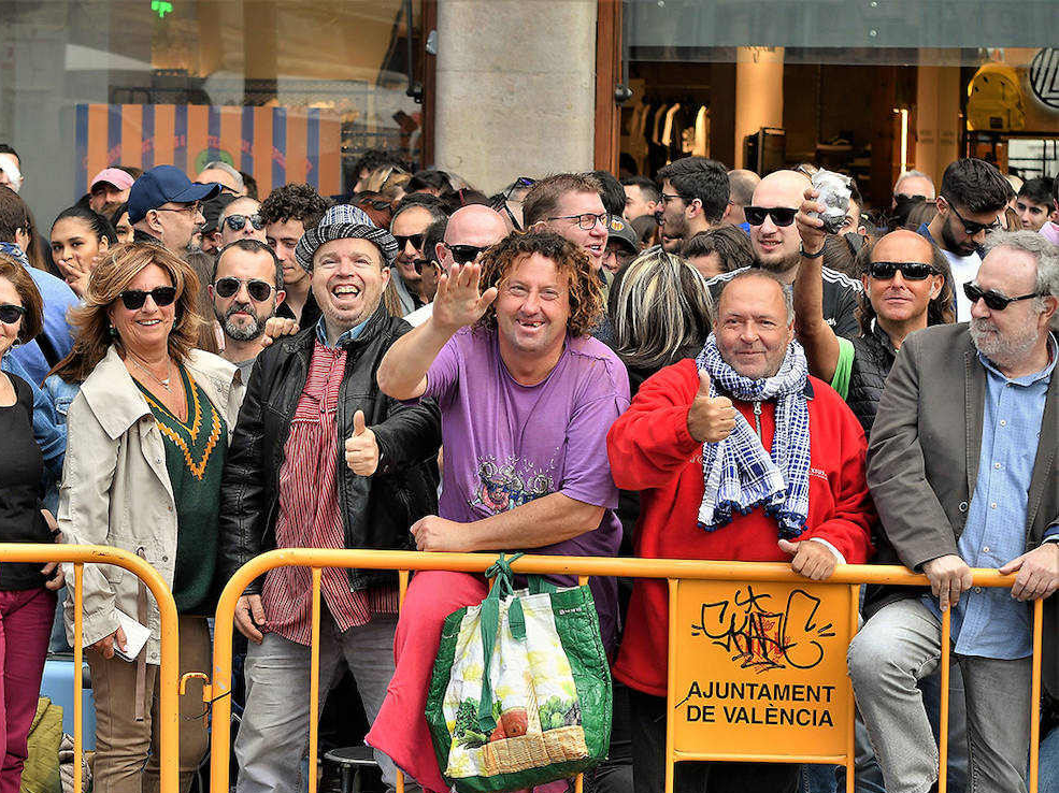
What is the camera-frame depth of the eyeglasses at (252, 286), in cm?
1466.4
